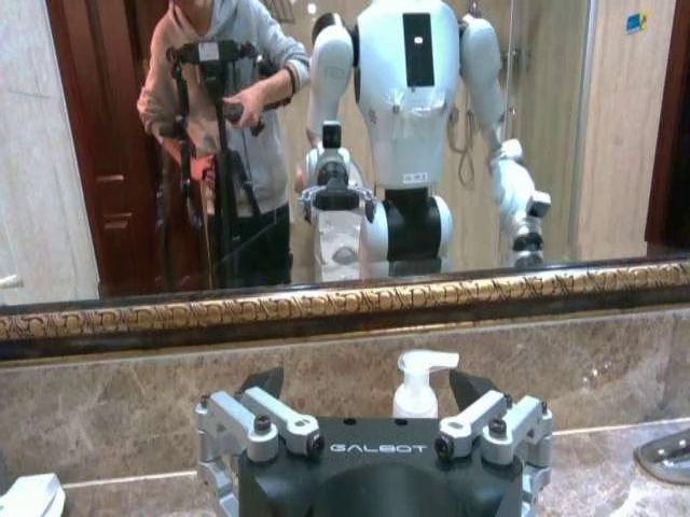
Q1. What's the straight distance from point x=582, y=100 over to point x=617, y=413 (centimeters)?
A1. Somewhere around 188.3 centimetres.

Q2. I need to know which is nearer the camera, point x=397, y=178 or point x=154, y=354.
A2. That would be point x=154, y=354.

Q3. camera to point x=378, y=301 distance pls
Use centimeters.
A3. I'd estimate 27.8 centimetres.

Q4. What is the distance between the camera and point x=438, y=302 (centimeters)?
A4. It's roughly 27.9 centimetres from the lens.

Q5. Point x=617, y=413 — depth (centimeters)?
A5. Somewhere near 30.7 centimetres.

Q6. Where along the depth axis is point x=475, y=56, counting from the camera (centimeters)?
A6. It's about 64.0 centimetres away.

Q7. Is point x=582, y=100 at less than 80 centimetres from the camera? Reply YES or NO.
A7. NO

